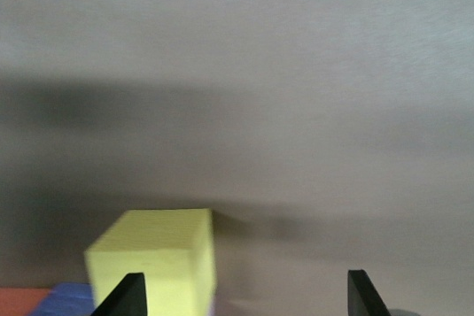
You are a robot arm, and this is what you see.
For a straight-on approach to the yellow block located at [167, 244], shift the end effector 5 cm to the left and 0 cm up.
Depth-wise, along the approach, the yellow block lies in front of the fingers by 3 cm.
